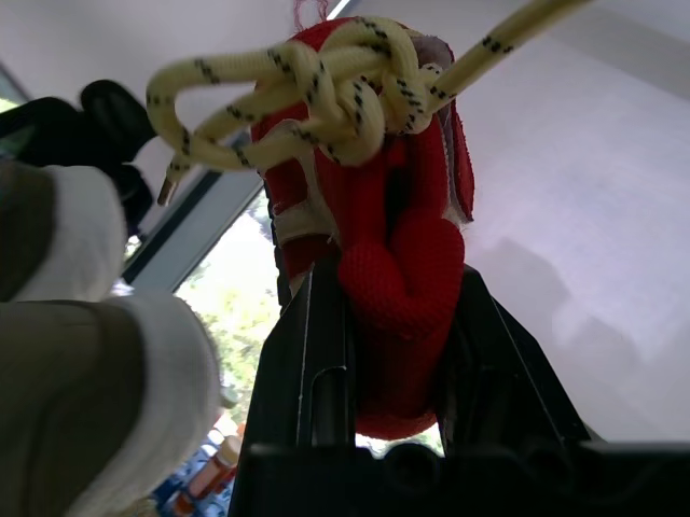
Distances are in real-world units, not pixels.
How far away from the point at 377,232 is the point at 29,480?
0.167m

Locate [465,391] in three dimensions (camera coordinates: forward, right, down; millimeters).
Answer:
(66, 19, 22)

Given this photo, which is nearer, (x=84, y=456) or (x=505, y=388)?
(x=505, y=388)

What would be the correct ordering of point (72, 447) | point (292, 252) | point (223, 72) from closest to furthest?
1. point (223, 72)
2. point (292, 252)
3. point (72, 447)

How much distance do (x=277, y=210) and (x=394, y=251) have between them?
0.041 m

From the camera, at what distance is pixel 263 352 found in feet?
0.216

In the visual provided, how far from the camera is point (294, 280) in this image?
3.98 inches

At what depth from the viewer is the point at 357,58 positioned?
0.218ft

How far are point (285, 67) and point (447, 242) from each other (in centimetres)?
3.7

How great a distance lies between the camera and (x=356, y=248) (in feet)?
0.230

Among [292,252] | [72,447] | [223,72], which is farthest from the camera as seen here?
[72,447]

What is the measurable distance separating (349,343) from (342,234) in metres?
0.022

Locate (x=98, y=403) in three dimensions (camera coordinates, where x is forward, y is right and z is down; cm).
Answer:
(16.0, -9.4, 5.8)

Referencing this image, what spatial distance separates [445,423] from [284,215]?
0.192ft

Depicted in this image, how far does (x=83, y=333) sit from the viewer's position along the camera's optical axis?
16.6cm

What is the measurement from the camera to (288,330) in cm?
6.7

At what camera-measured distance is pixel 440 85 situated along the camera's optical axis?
6.8cm

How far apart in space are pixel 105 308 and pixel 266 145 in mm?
152

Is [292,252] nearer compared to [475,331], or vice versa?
[475,331]

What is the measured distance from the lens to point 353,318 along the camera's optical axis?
0.227ft

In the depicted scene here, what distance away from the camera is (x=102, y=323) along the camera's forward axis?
17.4cm

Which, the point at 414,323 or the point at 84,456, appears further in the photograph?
the point at 84,456

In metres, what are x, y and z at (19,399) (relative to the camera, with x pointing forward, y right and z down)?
(0.145, -0.112, 0.051)
